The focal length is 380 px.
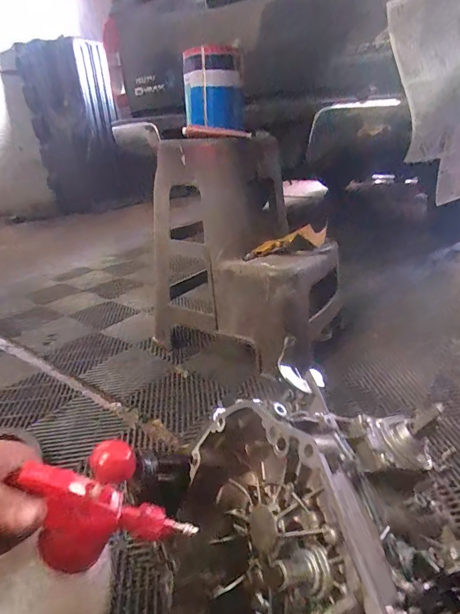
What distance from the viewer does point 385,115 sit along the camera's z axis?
1369mm

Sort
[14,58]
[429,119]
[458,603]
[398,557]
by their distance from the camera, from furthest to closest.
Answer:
1. [14,58]
2. [429,119]
3. [458,603]
4. [398,557]

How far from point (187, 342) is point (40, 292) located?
813 mm

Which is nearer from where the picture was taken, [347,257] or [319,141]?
[319,141]

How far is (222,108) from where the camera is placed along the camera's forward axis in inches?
38.30

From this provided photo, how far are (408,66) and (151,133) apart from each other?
1.132 m

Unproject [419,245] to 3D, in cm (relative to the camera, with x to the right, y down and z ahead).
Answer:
(91.7, -29.5, 183.7)

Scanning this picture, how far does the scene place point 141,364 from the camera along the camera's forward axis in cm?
112.9

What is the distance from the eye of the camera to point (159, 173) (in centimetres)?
102.9

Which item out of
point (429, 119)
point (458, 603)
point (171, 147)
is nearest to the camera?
point (458, 603)

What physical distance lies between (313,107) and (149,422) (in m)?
1.175

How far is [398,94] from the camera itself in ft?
4.151

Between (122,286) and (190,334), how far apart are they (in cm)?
63.0

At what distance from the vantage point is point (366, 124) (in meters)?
1.385

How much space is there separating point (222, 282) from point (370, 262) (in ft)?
3.322

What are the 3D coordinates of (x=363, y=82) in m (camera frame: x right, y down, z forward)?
(0.437, -0.735, 1.246)

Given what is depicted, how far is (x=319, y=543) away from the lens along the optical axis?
1.461 ft

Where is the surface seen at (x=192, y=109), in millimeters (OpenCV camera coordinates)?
(-102, -529, 1020)

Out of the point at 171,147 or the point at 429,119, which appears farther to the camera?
the point at 429,119

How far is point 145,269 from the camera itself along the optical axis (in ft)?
5.555

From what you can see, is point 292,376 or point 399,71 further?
point 399,71

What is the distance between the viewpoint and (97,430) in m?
0.898

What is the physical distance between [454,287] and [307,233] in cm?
74.6
